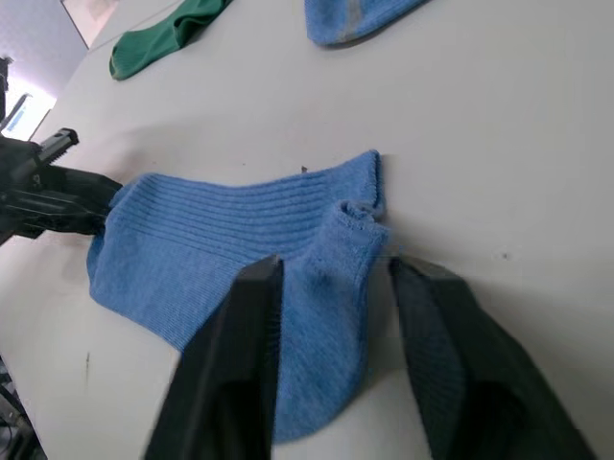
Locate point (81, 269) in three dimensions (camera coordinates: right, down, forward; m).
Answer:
(-0.159, 0.029, 0.261)

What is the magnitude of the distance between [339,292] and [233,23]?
267 mm

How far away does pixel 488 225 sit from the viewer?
103mm

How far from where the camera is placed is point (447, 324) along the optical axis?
0.220 ft

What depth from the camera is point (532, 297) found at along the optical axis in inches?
3.50

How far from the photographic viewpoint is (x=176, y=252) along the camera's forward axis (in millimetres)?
189

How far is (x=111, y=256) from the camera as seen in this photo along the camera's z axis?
0.215 metres

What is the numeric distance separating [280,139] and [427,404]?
0.138 meters

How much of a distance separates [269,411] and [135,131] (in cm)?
30.9

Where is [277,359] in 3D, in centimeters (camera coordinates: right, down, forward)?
(-0.6, 2.9, 8.1)

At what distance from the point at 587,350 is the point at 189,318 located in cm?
13.9

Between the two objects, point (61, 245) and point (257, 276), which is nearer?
point (257, 276)

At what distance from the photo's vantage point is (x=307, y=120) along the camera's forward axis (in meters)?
0.177

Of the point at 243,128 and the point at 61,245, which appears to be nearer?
the point at 243,128

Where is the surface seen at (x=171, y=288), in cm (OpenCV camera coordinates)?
(-6.5, 2.9, 17.9)

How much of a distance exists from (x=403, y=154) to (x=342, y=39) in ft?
0.280

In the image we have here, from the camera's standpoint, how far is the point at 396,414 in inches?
3.74

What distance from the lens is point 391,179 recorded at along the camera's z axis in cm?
13.0

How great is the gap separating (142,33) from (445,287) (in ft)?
1.538

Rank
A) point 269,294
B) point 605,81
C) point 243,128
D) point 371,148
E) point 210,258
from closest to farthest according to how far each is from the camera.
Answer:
point 269,294
point 605,81
point 371,148
point 210,258
point 243,128

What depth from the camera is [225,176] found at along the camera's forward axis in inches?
7.79

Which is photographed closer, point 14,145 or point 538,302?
point 538,302

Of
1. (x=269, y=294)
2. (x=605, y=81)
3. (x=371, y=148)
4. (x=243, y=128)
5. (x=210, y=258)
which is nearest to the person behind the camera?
(x=269, y=294)
